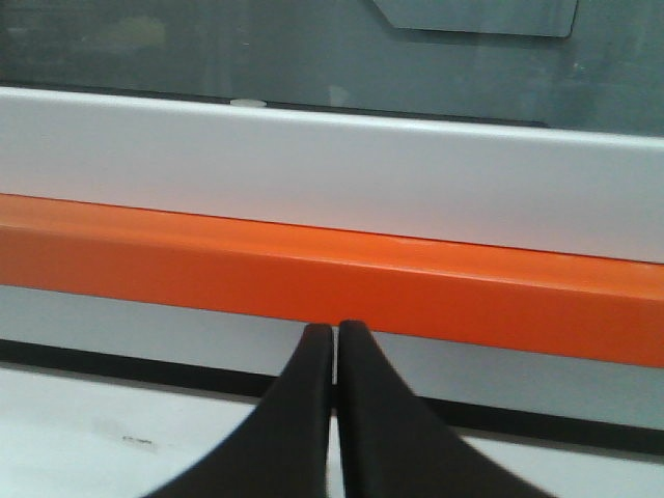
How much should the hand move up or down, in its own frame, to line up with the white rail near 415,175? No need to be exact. up by 3cm
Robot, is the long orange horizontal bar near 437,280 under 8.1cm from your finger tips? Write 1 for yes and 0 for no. 1
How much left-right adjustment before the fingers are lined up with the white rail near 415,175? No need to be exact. right by 3cm
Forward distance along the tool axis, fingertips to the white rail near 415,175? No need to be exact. roughly 6cm
